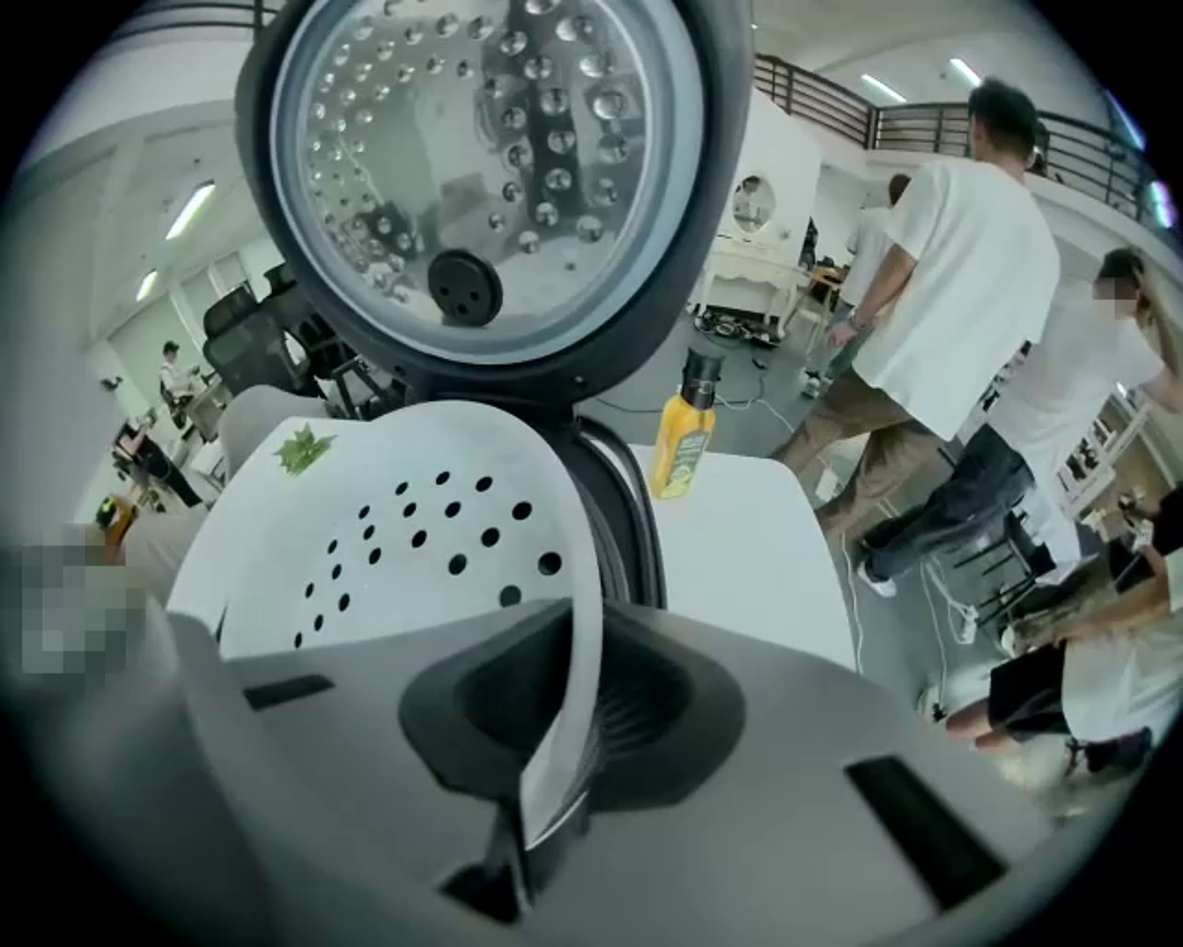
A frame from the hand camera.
- Does a 26 mm opening suffice to grasp the yellow bottle at pixel x=688, y=418 across its width?
= No
